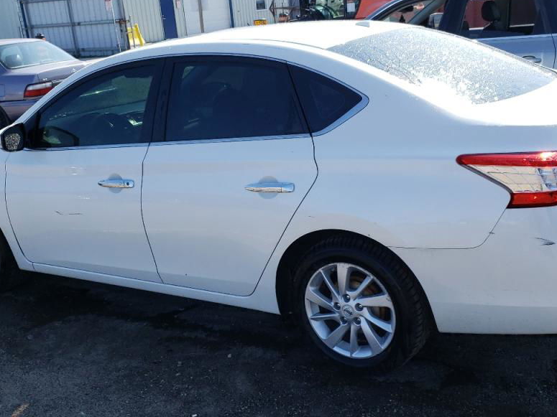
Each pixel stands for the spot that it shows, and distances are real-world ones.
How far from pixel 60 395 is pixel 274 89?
1975mm

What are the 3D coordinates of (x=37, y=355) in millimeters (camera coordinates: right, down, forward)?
(-1450, 884, 4304)

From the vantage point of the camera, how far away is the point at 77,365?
163 inches

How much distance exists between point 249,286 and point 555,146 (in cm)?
169

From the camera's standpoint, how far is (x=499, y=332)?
10.7 ft

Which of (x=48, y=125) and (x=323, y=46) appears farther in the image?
(x=48, y=125)

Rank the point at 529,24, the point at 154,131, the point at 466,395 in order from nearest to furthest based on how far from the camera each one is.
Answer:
1. the point at 466,395
2. the point at 154,131
3. the point at 529,24

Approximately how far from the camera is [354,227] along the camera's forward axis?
335 cm

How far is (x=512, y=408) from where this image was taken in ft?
10.9

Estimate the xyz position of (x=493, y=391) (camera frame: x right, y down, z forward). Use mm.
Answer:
(1039, 886, 3465)

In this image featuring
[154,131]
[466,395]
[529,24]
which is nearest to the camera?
[466,395]

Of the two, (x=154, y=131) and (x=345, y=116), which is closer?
(x=345, y=116)

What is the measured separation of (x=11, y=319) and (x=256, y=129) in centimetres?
234

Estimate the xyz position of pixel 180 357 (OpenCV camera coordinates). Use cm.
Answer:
(-56, 85, 410)

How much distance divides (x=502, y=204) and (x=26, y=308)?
3434 millimetres

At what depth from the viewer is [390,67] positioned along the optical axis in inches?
141

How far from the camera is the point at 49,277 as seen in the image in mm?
5556

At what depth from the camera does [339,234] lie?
349 cm

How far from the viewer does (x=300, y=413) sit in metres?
3.43

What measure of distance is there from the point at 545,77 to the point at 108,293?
3.20m

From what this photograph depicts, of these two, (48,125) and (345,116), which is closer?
(345,116)

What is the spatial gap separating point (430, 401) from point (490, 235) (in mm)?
912

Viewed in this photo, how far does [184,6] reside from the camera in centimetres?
3194
